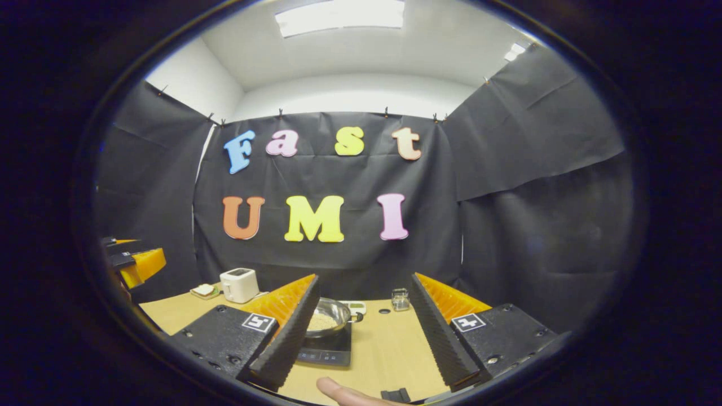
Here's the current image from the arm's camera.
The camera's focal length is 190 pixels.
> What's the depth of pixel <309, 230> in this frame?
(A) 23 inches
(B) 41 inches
B
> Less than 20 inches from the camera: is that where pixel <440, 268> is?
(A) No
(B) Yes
A
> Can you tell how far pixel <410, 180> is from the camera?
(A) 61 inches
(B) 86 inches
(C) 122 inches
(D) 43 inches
D
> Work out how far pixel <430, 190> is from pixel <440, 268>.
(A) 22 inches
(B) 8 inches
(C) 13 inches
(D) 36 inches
A
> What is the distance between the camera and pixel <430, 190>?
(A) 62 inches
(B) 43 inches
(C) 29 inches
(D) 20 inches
B
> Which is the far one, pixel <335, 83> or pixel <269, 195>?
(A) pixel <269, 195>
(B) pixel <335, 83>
B
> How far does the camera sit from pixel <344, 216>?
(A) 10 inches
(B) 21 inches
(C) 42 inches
C
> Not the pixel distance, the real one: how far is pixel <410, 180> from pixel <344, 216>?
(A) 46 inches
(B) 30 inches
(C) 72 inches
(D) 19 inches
D
